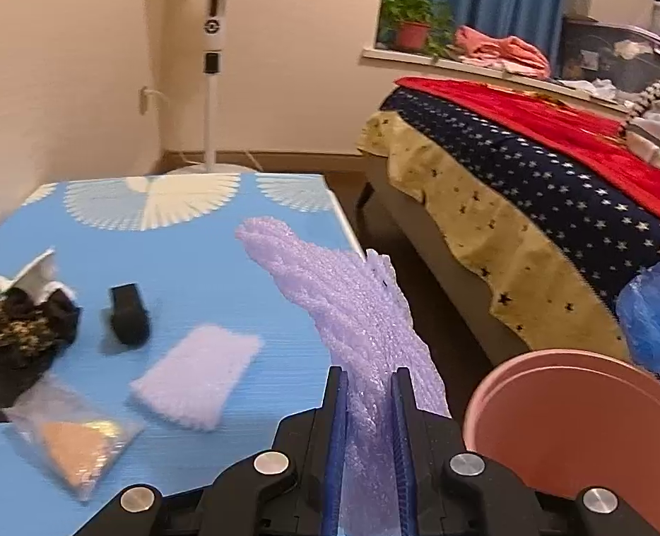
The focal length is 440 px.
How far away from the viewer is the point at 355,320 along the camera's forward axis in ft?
0.478

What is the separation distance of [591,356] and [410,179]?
62.5 cm

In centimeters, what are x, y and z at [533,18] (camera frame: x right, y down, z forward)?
(114.2, -145.9, 201.9)

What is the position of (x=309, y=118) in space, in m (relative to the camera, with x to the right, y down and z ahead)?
(-0.085, -0.563, 1.577)

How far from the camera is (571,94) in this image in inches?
65.21

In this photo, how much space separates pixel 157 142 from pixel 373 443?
5.143 feet

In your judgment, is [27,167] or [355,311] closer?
[355,311]

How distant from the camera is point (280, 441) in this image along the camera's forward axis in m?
0.090

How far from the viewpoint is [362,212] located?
1386mm

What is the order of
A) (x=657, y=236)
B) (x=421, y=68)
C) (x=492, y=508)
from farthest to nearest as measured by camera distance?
(x=421, y=68), (x=657, y=236), (x=492, y=508)

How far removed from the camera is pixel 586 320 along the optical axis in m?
0.417

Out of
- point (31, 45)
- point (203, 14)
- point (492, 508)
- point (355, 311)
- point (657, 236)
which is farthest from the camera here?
point (203, 14)

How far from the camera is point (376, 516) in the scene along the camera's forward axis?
123 millimetres

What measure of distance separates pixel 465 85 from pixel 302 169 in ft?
2.622

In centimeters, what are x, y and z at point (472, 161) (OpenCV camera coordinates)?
(23.1, -17.6, 67.3)

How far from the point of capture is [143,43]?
3.624 feet

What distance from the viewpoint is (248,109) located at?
150.6 centimetres

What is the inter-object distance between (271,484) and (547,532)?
5.1 centimetres

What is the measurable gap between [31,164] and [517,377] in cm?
69.4

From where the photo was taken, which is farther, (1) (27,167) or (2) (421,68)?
(2) (421,68)

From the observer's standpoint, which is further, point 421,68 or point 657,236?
point 421,68

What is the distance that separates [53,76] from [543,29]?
8.192 ft

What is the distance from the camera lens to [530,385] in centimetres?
34.7
